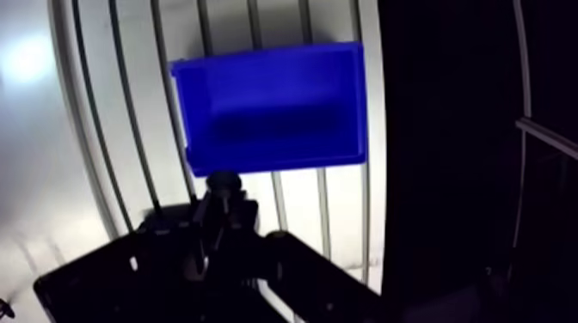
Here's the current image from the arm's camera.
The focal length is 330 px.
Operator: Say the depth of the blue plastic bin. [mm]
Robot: 330 millimetres.
